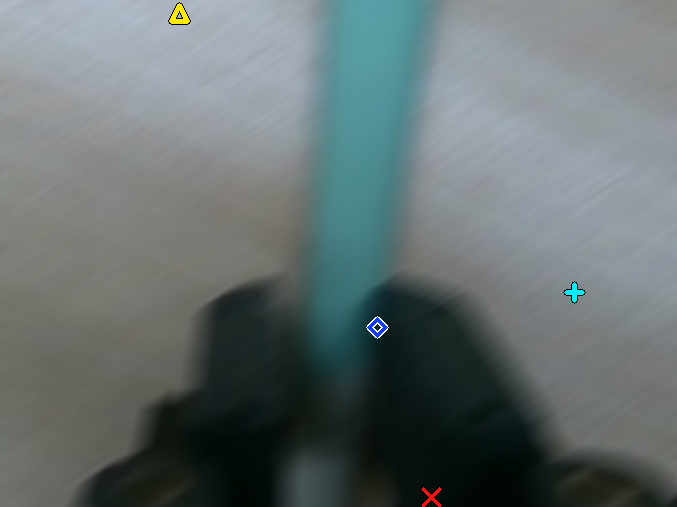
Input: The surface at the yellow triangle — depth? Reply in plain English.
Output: Approximately 0.110 metres.
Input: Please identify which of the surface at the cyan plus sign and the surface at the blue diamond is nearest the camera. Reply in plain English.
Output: That's the surface at the blue diamond.
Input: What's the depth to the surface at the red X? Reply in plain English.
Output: The camera is 0.076 metres from the surface at the red X.
